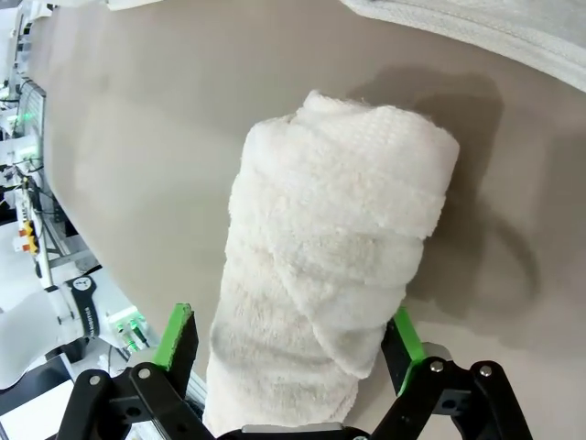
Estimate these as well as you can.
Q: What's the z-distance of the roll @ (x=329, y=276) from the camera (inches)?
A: 4.0 in
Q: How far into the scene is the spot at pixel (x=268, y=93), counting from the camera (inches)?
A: 7.1 in
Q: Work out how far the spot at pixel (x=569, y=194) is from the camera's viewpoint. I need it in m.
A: 0.102 m
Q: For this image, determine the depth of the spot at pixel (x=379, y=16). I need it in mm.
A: 130 mm
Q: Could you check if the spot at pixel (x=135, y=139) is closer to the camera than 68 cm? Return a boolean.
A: true
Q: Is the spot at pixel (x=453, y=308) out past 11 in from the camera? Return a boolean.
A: false
